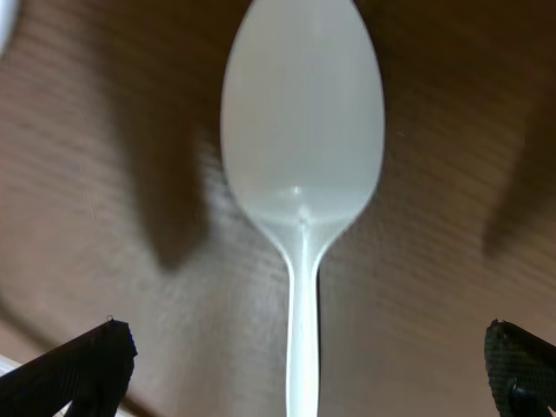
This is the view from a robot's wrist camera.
Input: how far ahead of the gripper tips is the spoon at (x=304, y=109) along its axis
Output: 0.011 m or so.
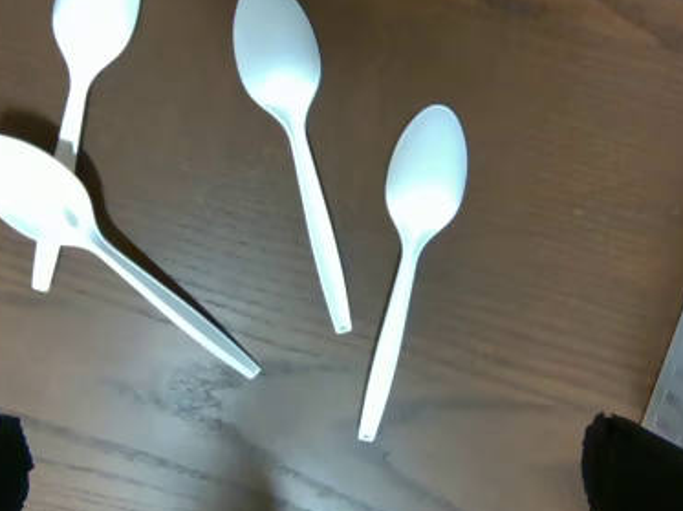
Input: how far ahead of the gripper tips is the white spoon at (x=277, y=50) along its axis
Output: 0.205 m or so.
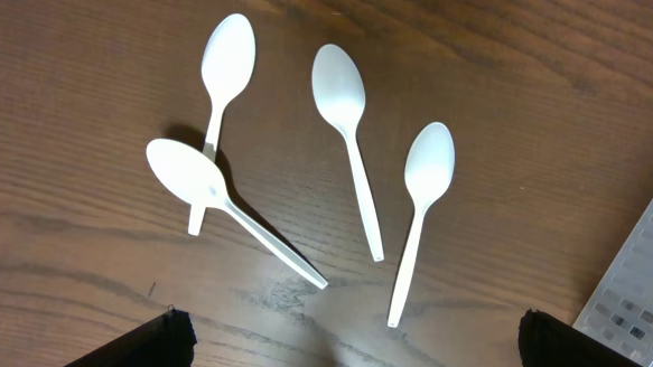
Input: how far ahead of the gripper tips is the white spoon at (x=338, y=88) along its axis
Output: 0.205 m or so.
